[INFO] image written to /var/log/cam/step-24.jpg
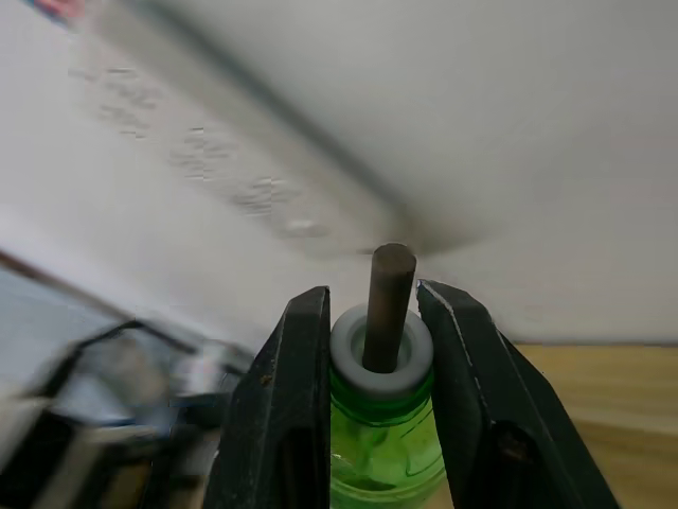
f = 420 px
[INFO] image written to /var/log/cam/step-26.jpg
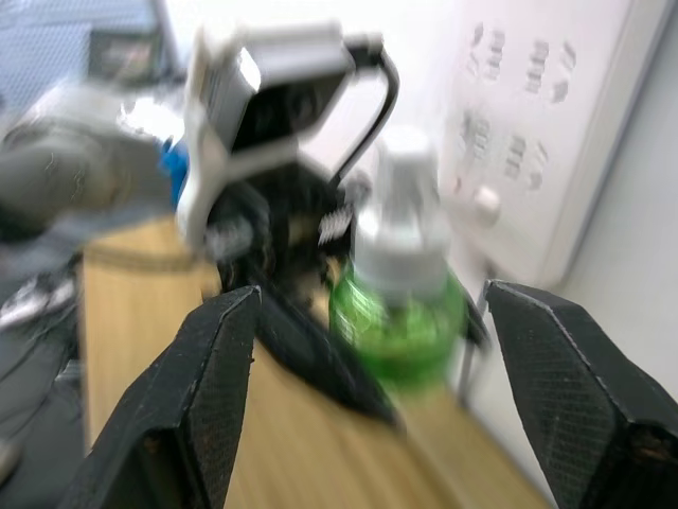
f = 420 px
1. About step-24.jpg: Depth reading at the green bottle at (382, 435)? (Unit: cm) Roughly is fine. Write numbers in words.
nine centimetres
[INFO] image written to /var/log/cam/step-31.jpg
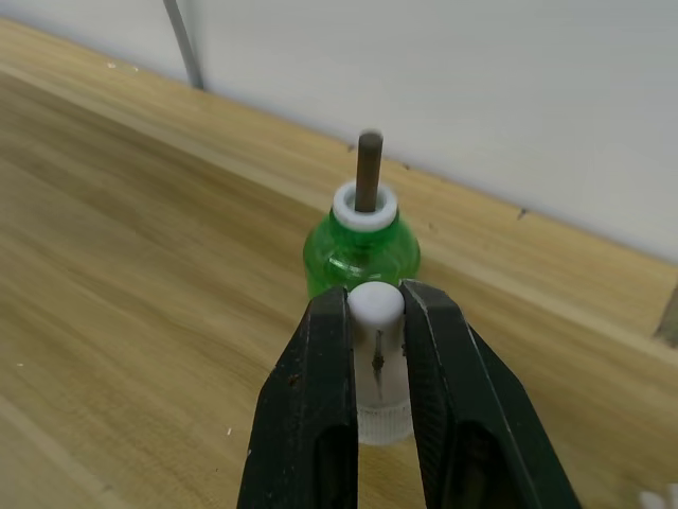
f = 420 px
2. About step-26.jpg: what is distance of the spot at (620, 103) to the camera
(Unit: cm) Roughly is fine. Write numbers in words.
seventeen centimetres
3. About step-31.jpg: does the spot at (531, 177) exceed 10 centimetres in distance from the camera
yes
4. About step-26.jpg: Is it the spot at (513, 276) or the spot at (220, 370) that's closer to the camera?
the spot at (220, 370)
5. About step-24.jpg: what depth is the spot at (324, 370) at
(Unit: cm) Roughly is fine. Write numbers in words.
seven centimetres
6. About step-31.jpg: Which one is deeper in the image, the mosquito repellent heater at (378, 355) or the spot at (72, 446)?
the spot at (72, 446)
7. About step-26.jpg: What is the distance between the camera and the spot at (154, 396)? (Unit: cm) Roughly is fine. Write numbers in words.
six centimetres
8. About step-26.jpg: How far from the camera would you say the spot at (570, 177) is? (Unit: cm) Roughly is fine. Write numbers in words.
nineteen centimetres
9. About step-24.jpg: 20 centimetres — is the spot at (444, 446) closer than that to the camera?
yes
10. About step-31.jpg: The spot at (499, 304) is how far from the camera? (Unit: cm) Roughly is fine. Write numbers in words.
seventeen centimetres
